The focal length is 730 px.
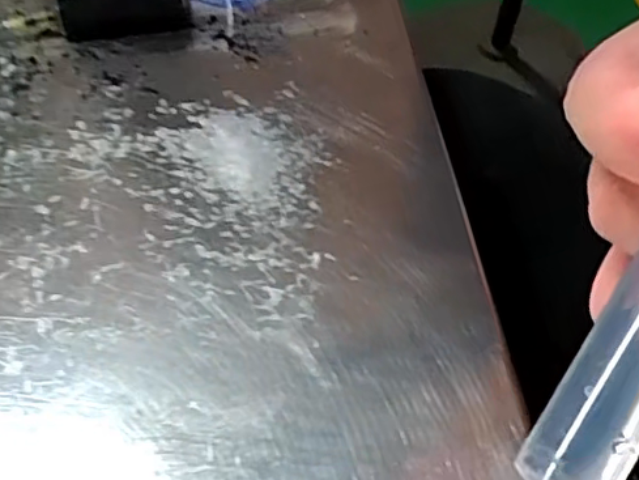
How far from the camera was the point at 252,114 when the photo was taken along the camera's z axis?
12.52 inches

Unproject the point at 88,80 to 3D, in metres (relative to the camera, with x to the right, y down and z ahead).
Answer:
(-0.104, -0.072, 0.326)

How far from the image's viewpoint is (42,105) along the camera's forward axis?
1.029ft

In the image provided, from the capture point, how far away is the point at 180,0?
13.55 inches

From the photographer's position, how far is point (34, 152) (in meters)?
0.298

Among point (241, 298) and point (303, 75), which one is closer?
point (241, 298)

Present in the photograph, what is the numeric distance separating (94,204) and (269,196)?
68 millimetres

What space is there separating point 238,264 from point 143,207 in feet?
0.153

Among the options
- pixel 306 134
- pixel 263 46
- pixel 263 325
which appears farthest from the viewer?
pixel 263 46

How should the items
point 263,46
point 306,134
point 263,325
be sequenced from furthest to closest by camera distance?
point 263,46
point 306,134
point 263,325

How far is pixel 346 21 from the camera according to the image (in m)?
0.388

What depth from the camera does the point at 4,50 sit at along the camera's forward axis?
333mm

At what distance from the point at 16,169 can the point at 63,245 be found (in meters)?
0.045

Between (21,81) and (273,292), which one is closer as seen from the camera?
(273,292)

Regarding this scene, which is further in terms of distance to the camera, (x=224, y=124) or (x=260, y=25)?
(x=260, y=25)

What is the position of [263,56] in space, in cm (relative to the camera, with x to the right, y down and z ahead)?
(-2.7, -8.7, 34.5)

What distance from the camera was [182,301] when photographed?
0.849 feet

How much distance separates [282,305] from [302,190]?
5.5cm

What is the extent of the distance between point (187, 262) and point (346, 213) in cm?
6.5

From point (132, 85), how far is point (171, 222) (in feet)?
0.273

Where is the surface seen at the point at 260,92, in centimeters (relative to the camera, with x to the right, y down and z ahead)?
(-2.7, -6.7, 32.9)

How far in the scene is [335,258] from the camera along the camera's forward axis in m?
0.272

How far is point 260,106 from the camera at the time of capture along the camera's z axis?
32.2 centimetres
